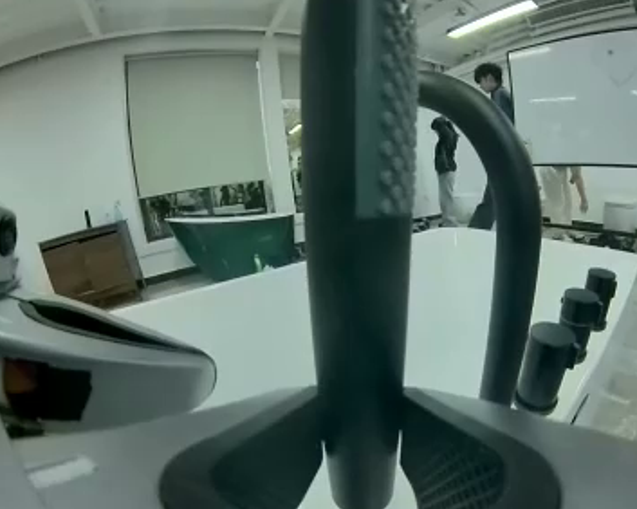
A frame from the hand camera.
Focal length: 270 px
The picture puts the point at (590, 116) at a depth of 1.07 meters.
The distance from the point at (248, 166) to the point at (150, 156) is 1.10 meters.
The z-distance from the camera to the point at (183, 266) is 2.98 meters.
Measured from the camera, the point at (248, 166) is 3.22 meters away.
The z-distance from the camera to the point at (352, 230) is 0.06 meters.
Seen from the camera, of the point at (147, 305) and the point at (150, 156) the further one is the point at (150, 156).
The camera is separated from the point at (172, 166) by 2.88 meters.
